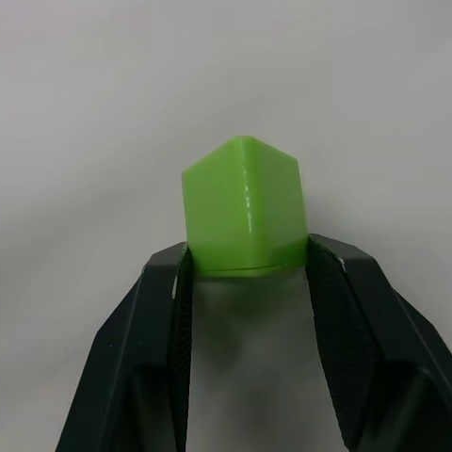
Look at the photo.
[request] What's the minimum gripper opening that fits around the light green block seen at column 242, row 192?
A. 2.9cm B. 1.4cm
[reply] A
